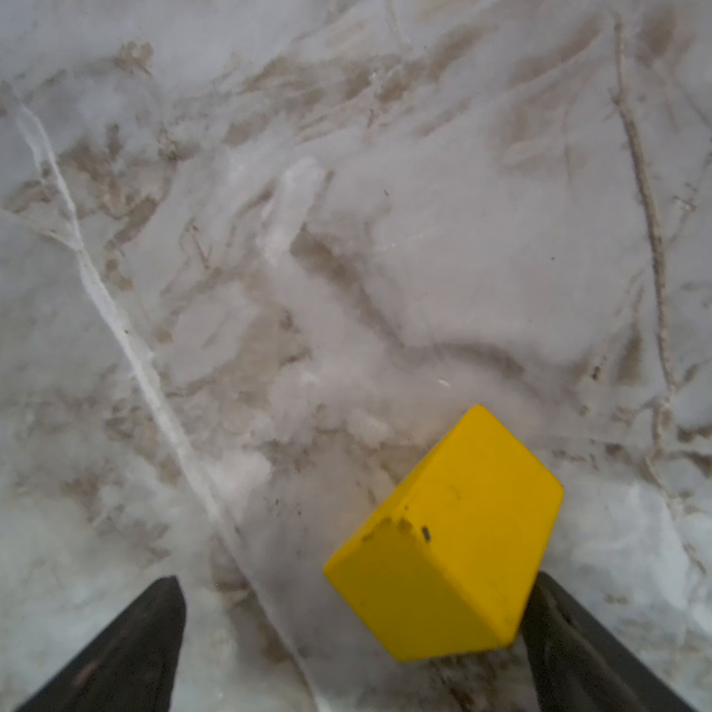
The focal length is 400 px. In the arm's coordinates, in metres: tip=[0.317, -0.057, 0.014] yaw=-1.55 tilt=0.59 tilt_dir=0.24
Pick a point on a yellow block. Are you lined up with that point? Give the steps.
Yellow block: pixel (451, 543)
Going straight down, the gripper lands at: (353, 600)
Error right in the image: about 0.021 m
Error up in the image: about 0.019 m
Image right, in the arm's axes = (cos(yaw), sin(yaw)) = (cos(-1.55), sin(-1.55)) = (0.021, -1.000)
Image up, in the arm's axes = (-sin(yaw), cos(yaw)) = (1.000, 0.021)
Move = error right * image right + error up * image up = 0.021 * (0.021, -1.000) + 0.019 * (1.000, 0.021) = (0.019, -0.021) m
Goal = tip + move = (0.317, -0.057) + (0.019, -0.021) = (0.336, -0.078) m
Distance to move = sqrt(0.019^2 + (-0.021)^2) = 0.028 m
Lined up (within 0.02 m)? 0.028 >= 0.02, so no
